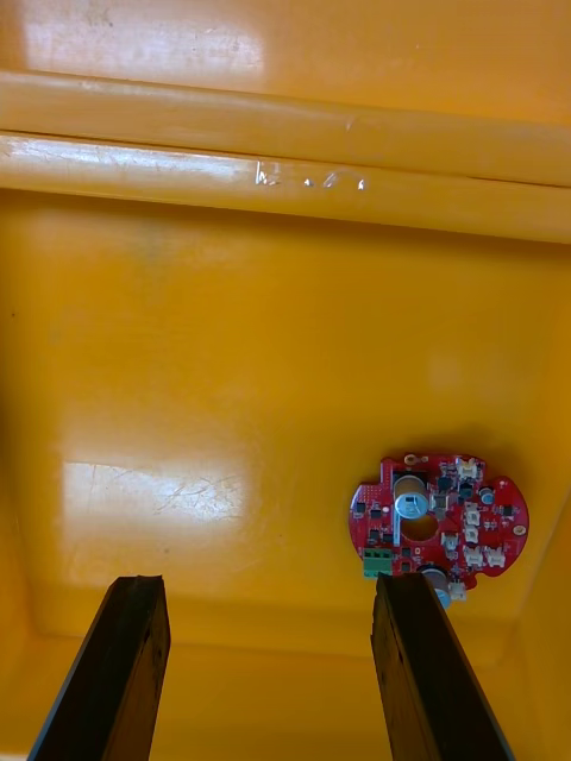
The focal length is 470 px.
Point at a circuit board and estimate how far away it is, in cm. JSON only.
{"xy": [452, 516], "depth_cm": 24.3}
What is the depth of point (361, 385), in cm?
22.7
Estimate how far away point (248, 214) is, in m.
0.198
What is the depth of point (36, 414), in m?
0.236
